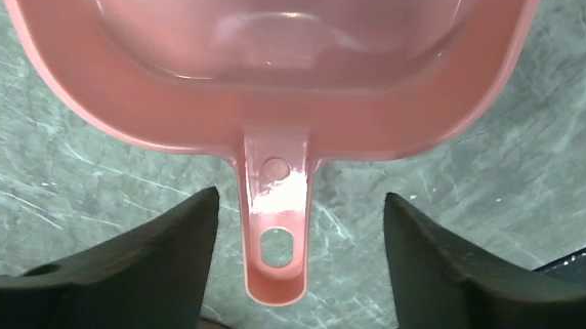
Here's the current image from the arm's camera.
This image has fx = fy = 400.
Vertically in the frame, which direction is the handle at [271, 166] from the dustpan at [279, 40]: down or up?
Down.
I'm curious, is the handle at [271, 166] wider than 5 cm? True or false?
False.
